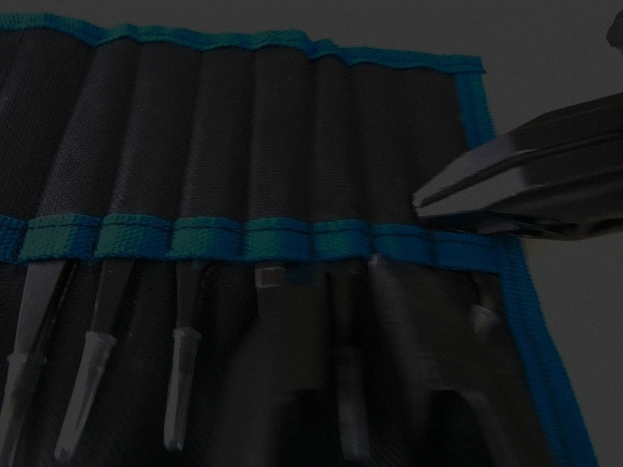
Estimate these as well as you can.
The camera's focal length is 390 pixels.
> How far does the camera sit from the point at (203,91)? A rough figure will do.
around 131mm
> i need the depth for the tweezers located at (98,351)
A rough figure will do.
around 86mm
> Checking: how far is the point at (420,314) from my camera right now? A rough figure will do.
around 71mm
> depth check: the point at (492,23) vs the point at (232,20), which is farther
the point at (492,23)
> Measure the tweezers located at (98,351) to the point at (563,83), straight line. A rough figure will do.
around 203mm
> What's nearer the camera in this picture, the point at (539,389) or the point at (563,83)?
the point at (539,389)
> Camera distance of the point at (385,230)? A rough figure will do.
around 113mm
